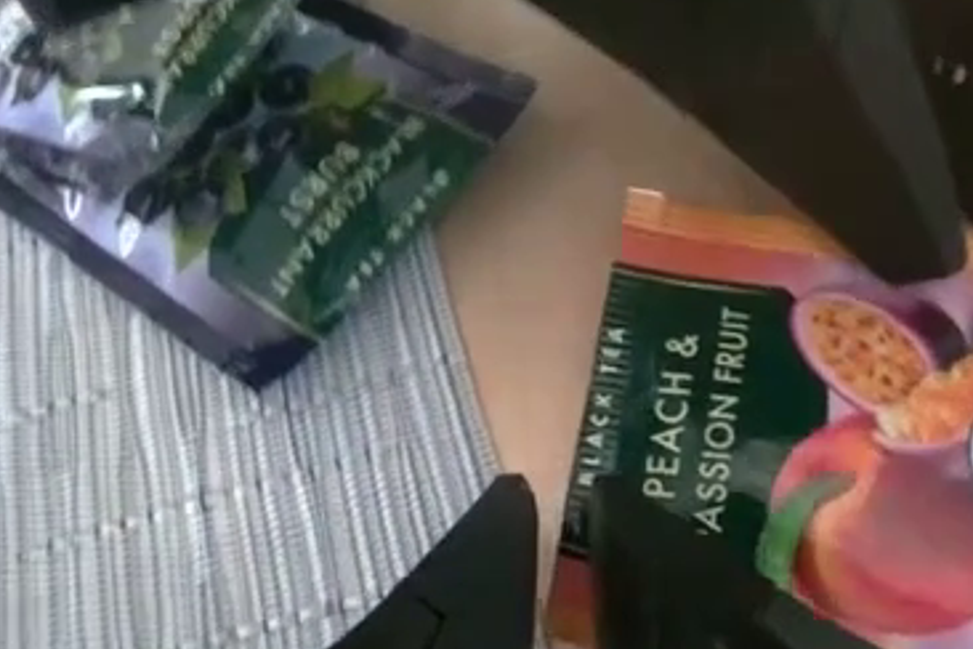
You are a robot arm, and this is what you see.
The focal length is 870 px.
hand lateral shift for the dark tea sachet at [245, 246] = left 4.6 centimetres
EE vertical move in image to aim at the dark tea sachet at [245, 246] = up
remaining stroke from the fingertips to the dark tea sachet at [245, 246] = 3.8 centimetres
